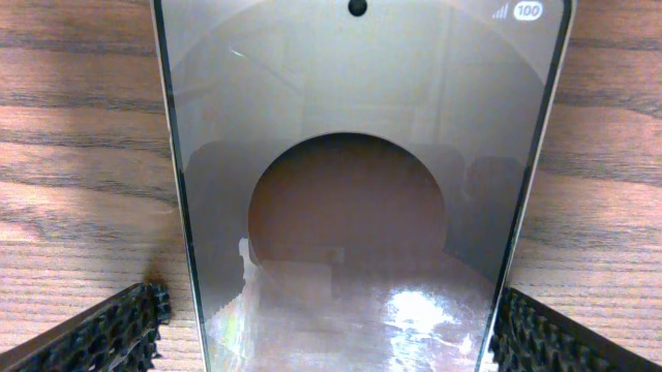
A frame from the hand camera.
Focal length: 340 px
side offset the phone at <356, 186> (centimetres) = 0.6 to the right
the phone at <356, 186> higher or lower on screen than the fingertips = higher
